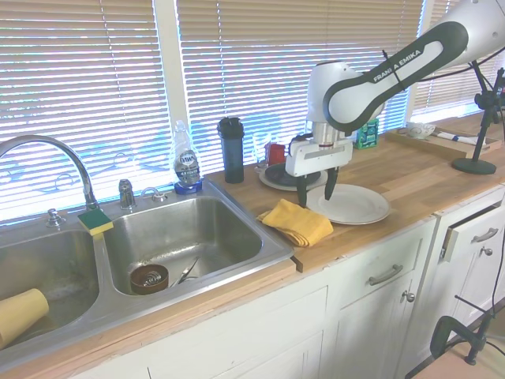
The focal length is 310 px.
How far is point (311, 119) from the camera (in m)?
0.738
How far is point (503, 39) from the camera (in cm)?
50.6
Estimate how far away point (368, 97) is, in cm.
57.7
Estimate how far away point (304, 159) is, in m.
0.751
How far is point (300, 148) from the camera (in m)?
0.730
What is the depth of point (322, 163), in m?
0.787
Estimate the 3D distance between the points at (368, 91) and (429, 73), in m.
0.101
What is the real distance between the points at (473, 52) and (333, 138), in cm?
30.3
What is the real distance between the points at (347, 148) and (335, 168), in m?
0.061
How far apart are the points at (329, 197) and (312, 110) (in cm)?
25.1
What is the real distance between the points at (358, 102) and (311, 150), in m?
0.190
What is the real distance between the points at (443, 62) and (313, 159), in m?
0.330
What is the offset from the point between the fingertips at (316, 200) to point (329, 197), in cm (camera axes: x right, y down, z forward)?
3.9, -1.1, 1.0
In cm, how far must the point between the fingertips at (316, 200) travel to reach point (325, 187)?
4.9
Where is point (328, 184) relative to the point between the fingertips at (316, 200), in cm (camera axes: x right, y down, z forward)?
3.5, -4.5, 0.2
